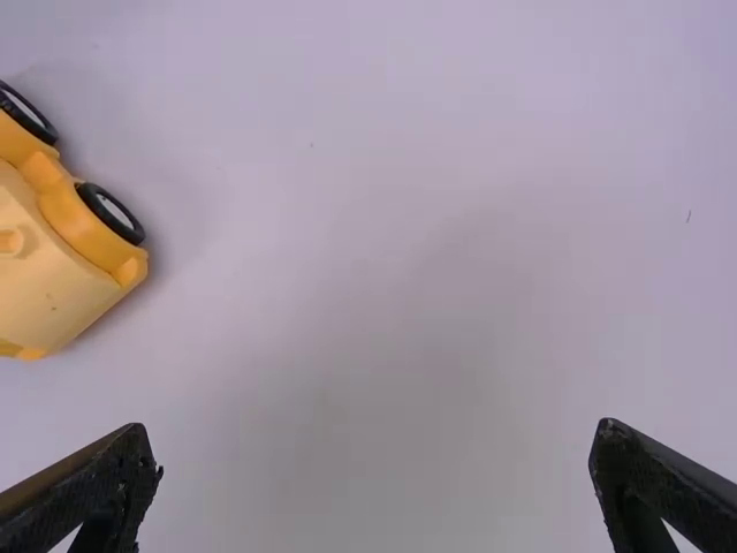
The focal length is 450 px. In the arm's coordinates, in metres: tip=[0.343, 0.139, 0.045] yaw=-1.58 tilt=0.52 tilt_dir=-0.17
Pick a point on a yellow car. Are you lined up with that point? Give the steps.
Yellow car: at (73, 256)
Spot straight below the gripper: (355, 384)
Gap right in the picture ≈ -0.086 m
Gap up in the picture ≈ 0.046 m
Picture right, in the arm's axes = (cos(yaw), sin(yaw)) = (cos(-1.58), sin(-1.58)) = (-0.009, -1.000)
Picture up, in the arm's axes = (-sin(yaw), cos(yaw)) = (1.000, -0.009)
Move = gap right * picture right + gap up * picture up = -0.086 * (-0.009, -1.000) + 0.046 * (1.000, -0.009) = (0.047, 0.086) m
New position = tip + move = (0.343, 0.139) + (0.047, 0.086) = (0.390, 0.225) m
Distance to move = sqrt(0.047^2 + 0.086^2) = 0.098 m
Lined up (within 0.02 m)? 0.098 >= 0.02, so no
